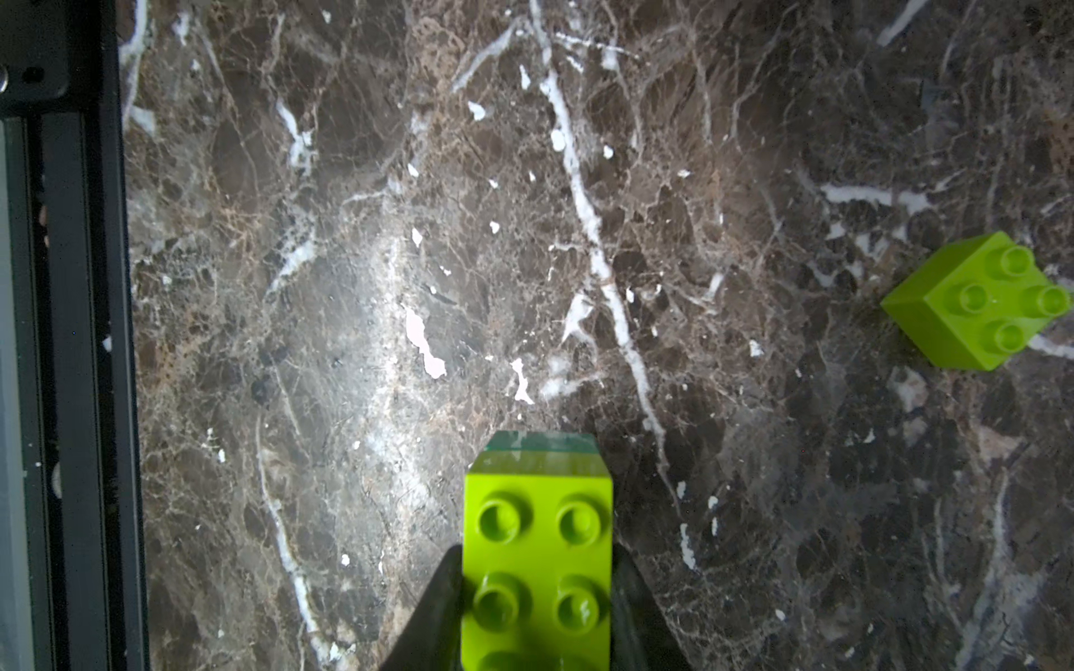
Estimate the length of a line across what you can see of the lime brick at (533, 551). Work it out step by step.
Physical span ≈ 3.0 cm
Edge pixels: (463, 550), (610, 553)
Span in the image = sqrt((610 - 463)^2 + (553 - 550)^2) = 147 px
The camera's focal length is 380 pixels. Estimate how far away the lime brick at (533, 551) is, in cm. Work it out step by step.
Distance from the camera = focal length * physical span / span in the image = 380 * 3.0 / 147 = 7.8 cm
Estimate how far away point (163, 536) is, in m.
0.175
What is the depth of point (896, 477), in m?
0.146
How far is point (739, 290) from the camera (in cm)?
14.9
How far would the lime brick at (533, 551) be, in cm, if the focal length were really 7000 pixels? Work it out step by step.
Distance from the camera = focal length * physical span / span in the image = 7000 * 3.0 / 147 = 142.9 cm
